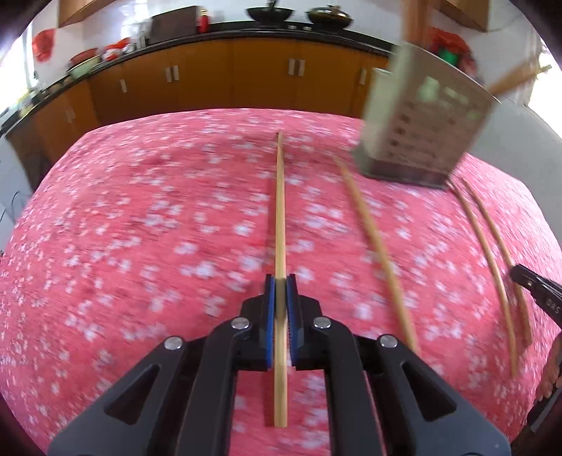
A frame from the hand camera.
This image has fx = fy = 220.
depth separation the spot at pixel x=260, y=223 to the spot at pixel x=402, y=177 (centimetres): 4.6
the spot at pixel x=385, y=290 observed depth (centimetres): 12.9
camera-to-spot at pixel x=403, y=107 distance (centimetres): 14.0
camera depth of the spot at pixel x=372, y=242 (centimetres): 15.3
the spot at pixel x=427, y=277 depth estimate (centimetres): 13.5
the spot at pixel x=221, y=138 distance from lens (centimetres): 22.7
